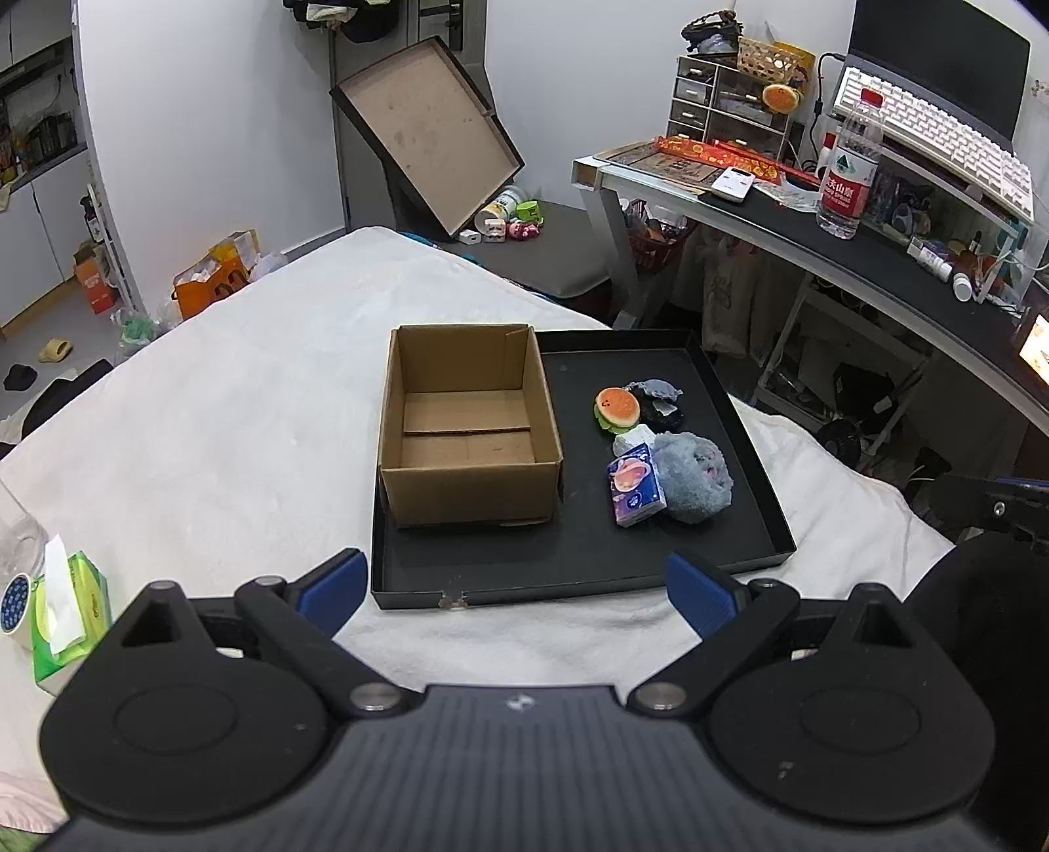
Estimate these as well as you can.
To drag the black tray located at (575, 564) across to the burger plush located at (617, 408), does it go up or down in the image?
Up.
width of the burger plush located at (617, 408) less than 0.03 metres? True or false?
False.
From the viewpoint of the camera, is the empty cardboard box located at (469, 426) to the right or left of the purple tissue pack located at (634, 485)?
Left.
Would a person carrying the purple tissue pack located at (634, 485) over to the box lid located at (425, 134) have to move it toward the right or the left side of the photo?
Left.
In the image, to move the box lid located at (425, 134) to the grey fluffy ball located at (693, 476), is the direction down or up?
Down.
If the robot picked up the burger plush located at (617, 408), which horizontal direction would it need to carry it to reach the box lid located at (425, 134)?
Left.
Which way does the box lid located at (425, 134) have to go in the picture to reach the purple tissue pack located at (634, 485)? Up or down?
Down.
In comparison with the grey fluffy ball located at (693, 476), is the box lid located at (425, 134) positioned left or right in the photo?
Left.
